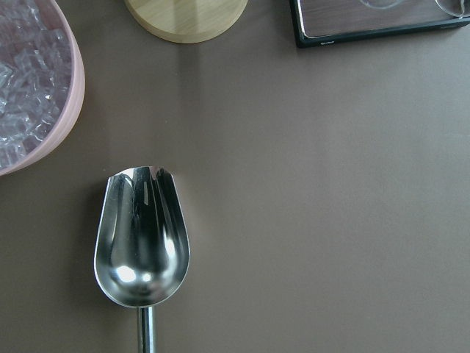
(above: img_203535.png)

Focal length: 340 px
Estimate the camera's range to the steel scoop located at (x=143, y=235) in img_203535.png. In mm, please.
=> 364
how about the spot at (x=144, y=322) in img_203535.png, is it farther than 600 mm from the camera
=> Nope.
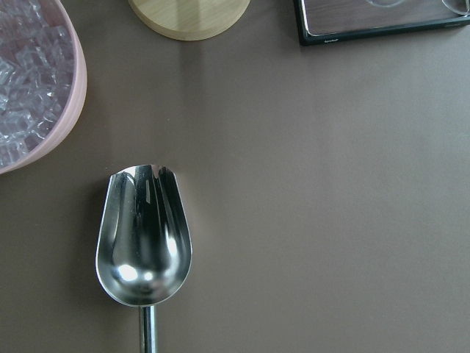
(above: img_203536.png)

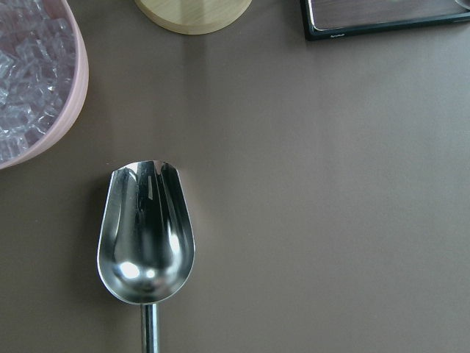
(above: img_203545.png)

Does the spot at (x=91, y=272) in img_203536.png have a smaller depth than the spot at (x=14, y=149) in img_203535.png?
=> Nope.
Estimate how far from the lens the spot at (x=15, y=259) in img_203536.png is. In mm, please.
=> 381
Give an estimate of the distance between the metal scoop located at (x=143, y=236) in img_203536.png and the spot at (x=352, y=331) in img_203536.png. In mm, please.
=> 262
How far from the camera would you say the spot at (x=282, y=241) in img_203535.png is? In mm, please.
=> 394
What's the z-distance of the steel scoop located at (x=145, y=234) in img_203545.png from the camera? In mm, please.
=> 356
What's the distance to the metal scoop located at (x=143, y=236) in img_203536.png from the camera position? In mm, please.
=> 361
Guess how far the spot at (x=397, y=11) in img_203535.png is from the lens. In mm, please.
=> 402
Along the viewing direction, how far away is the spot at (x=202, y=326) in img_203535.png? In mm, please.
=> 387
